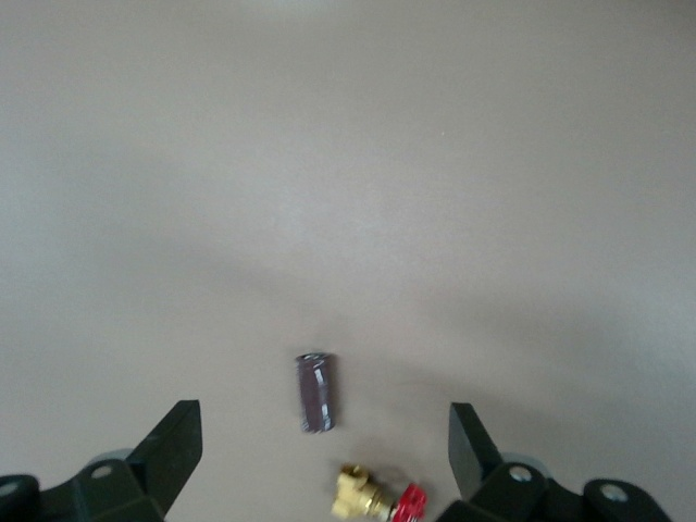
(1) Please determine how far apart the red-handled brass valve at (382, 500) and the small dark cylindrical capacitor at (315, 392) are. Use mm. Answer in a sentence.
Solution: In the real scene, the red-handled brass valve and the small dark cylindrical capacitor are separated by 101 mm, point to point.
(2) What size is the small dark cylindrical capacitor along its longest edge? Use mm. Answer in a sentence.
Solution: The estimate for the length of the small dark cylindrical capacitor is 66 mm.
